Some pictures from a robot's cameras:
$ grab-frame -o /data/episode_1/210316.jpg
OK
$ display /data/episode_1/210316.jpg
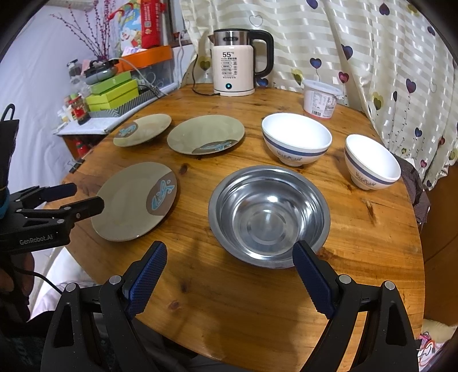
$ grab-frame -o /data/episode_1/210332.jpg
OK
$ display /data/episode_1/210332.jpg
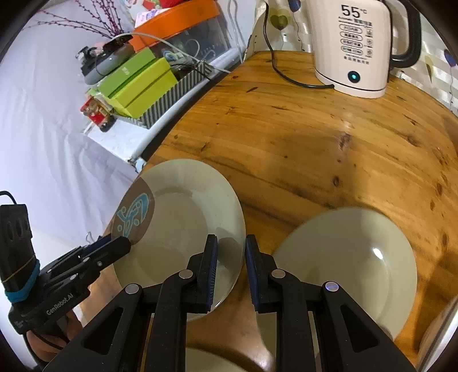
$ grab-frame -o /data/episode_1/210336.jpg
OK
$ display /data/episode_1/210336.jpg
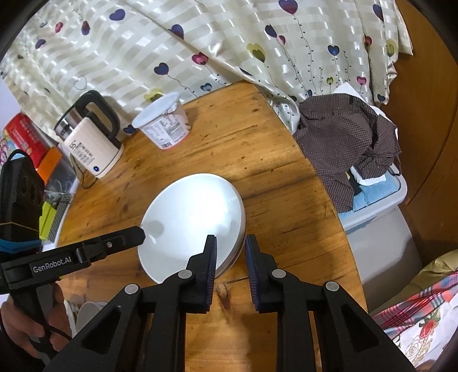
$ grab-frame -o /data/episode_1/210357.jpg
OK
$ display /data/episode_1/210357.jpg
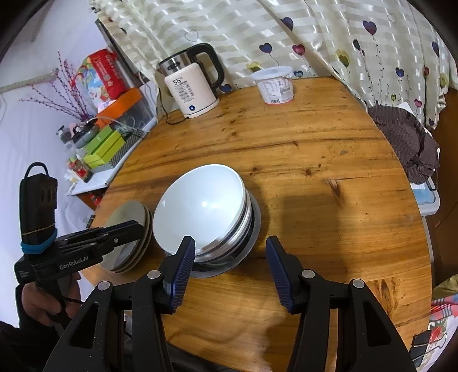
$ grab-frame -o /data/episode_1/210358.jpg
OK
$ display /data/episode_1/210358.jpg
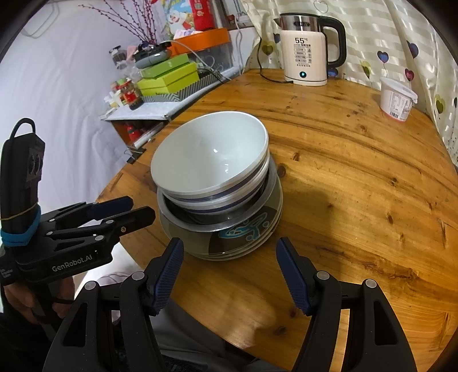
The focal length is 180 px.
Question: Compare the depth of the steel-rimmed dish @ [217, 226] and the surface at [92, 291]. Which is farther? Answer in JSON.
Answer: {"result": "steel-rimmed dish @ [217, 226]"}

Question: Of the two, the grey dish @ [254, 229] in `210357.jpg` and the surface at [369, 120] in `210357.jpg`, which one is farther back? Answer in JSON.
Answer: {"result": "surface at [369, 120] in `210357.jpg`"}

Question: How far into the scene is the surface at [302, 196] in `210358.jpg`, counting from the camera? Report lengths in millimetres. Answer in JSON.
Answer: {"result_mm": 212}

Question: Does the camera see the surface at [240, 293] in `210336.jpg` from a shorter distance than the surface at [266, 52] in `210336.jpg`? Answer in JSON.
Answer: {"result": true}

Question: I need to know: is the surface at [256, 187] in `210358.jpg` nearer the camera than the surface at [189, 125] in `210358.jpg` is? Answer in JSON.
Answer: {"result": true}

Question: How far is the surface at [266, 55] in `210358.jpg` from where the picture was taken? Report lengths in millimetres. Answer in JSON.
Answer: {"result_mm": 571}

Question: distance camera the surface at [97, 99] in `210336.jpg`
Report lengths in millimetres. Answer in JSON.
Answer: {"result_mm": 325}

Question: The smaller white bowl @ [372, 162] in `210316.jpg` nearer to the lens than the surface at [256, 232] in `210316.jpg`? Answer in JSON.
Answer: {"result": false}

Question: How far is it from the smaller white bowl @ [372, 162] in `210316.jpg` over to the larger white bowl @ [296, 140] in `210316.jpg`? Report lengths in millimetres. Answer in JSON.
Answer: {"result_mm": 150}

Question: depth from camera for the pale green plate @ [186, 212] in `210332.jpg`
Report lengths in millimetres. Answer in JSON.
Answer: {"result_mm": 156}

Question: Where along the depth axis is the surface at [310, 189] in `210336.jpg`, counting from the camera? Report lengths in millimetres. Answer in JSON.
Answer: {"result_mm": 187}

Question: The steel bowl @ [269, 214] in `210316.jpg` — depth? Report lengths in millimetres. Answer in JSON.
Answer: {"result_mm": 212}

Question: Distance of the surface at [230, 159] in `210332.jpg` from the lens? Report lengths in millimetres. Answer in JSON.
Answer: {"result_mm": 215}

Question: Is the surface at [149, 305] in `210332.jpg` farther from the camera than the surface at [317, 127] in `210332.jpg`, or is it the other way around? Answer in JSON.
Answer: {"result": "surface at [317, 127] in `210332.jpg`"}

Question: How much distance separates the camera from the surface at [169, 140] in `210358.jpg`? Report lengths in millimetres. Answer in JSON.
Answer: {"result_mm": 177}

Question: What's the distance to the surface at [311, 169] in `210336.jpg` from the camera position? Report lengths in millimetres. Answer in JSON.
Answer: {"result_mm": 201}

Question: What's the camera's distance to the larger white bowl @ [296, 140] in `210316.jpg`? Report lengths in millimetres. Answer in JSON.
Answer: {"result_mm": 275}

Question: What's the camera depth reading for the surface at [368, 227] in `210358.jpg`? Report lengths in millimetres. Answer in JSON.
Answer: {"result_mm": 162}

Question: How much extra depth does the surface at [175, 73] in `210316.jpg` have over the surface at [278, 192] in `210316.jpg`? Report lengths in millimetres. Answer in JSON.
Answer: {"result_mm": 494}

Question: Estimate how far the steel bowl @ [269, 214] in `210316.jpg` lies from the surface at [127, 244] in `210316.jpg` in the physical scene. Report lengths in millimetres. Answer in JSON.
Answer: {"result_mm": 187}

